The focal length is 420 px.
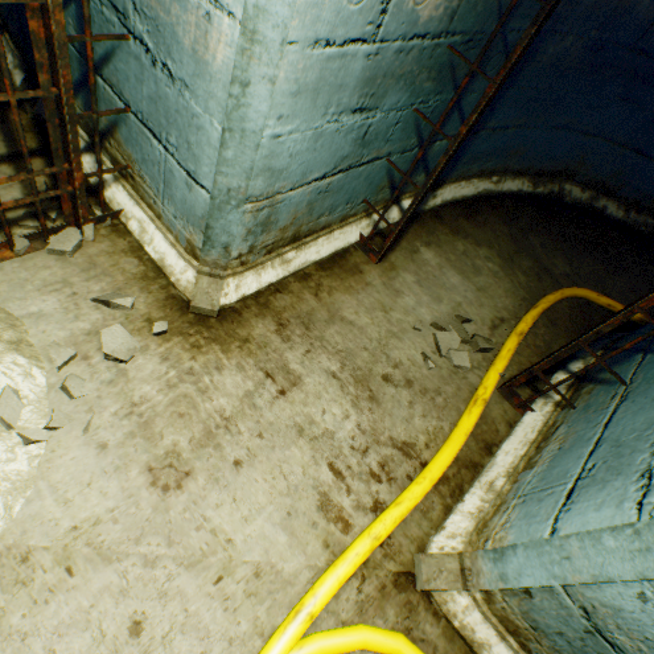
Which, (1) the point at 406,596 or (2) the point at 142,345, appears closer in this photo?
(1) the point at 406,596

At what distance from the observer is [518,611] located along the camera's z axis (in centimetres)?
158

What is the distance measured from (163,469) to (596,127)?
4357 millimetres

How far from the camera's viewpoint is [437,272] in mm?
3064

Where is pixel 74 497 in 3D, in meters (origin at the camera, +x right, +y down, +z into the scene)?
(-0.95, 0.64, 1.54)

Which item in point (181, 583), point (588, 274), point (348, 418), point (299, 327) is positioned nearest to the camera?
point (181, 583)

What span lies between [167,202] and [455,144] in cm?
144

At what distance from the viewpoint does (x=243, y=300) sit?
2316 millimetres

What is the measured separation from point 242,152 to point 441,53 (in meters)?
1.11

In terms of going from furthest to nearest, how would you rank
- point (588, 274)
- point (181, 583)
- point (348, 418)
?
1. point (588, 274)
2. point (348, 418)
3. point (181, 583)

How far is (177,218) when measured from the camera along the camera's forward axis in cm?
204

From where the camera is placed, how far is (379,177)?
2591 mm

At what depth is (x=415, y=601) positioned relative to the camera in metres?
1.78

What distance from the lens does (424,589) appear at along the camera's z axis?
178 cm

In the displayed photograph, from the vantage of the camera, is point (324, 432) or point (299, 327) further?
point (299, 327)

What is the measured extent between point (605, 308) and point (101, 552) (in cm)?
390

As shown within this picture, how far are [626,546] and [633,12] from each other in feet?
11.1

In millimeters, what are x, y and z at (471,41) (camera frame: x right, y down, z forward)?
(687, -1368, 2109)

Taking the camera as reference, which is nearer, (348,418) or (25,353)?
(25,353)

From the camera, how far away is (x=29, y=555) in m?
1.40

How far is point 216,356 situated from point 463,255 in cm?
211

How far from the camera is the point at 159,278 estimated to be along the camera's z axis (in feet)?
7.21

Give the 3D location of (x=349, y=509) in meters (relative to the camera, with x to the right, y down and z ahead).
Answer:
(0.10, 0.83, 1.90)
